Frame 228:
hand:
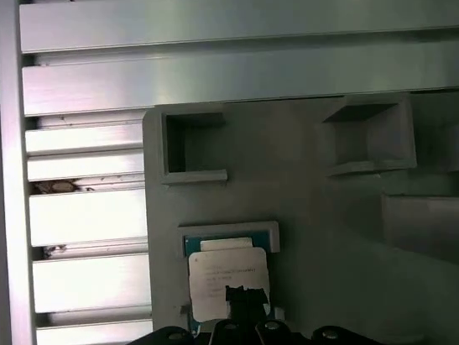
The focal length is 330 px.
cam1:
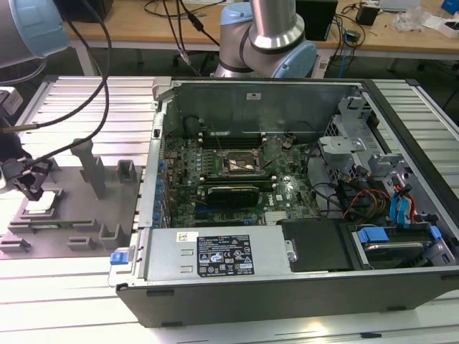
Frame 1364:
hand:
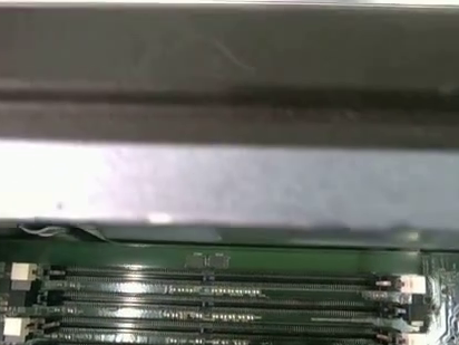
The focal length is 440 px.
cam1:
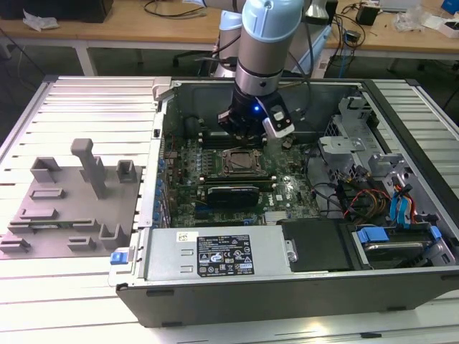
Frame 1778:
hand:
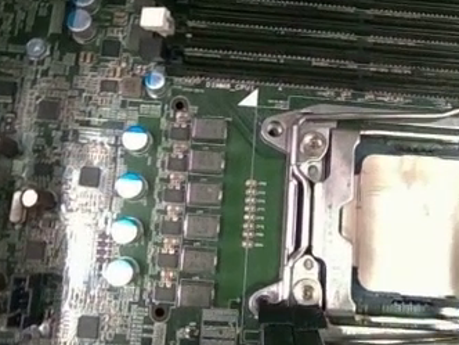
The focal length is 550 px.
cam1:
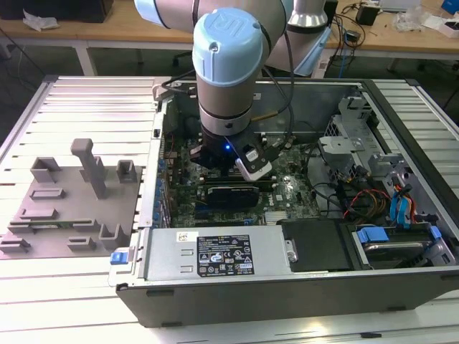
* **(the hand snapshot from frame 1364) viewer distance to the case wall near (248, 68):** 3.7 centimeters
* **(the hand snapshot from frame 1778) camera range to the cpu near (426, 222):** 17.4 centimeters
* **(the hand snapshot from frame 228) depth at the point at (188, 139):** 19.9 centimeters
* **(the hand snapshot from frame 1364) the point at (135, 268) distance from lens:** 18.4 centimeters
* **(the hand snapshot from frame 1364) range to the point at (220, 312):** 17.7 centimeters
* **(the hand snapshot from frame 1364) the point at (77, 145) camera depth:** 3.7 centimeters
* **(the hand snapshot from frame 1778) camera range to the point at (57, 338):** 17.7 centimeters
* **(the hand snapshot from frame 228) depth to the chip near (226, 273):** 18.1 centimeters
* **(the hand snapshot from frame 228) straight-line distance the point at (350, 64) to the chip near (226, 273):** 14.9 centimeters
